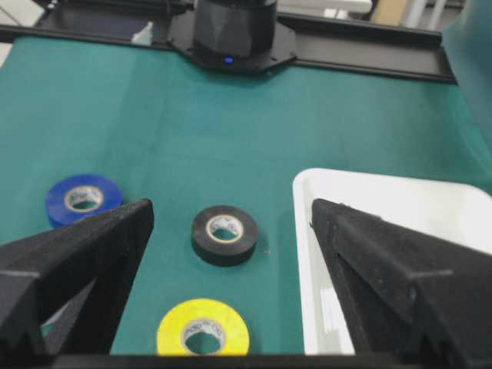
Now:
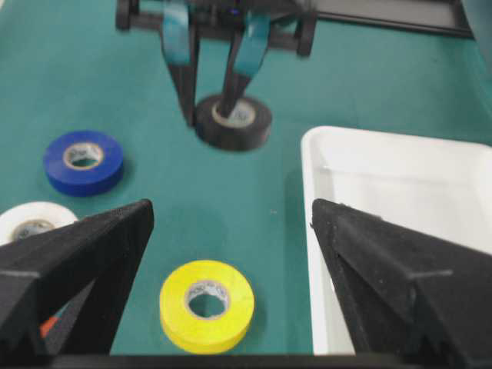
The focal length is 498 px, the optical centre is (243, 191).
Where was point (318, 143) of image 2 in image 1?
[310, 184]
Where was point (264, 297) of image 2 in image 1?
[258, 334]
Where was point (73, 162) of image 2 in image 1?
[73, 205]
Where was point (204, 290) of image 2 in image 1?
[200, 329]
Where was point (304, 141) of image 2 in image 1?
[296, 182]
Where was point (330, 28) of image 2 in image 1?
[319, 76]
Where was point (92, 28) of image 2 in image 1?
[93, 78]
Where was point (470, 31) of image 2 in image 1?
[453, 77]
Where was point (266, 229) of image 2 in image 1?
[260, 268]
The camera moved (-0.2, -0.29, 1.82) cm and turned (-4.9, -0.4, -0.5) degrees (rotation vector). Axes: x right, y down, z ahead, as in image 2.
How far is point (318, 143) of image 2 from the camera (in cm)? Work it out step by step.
Match in image 1: (310, 184)
Lens distortion: small
With the camera's turn undone = (310, 184) rotated by (4.9, 0.4, 0.5) degrees = (314, 142)
Disparity in x = 314 − 318 = -4 px, too small to triangulate
Depth by eye ≈ 50.2 cm
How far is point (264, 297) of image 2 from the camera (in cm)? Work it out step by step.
Match in image 1: (258, 334)
Lens distortion: small
With the camera's turn undone = (258, 334) rotated by (4.9, 0.4, 0.5) degrees = (260, 289)
Disparity in y = 289 − 297 = -8 px, too small to triangulate
Depth by eye ≈ 41.2 cm
